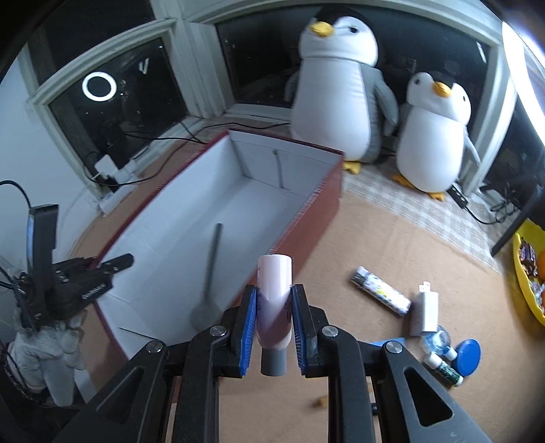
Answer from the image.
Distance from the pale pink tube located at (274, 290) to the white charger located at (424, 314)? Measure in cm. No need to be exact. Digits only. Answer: 19
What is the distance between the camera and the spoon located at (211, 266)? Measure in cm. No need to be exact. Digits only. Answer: 28
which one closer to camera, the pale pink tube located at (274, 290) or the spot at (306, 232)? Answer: pale pink tube located at (274, 290)
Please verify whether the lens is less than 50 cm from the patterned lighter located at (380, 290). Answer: yes
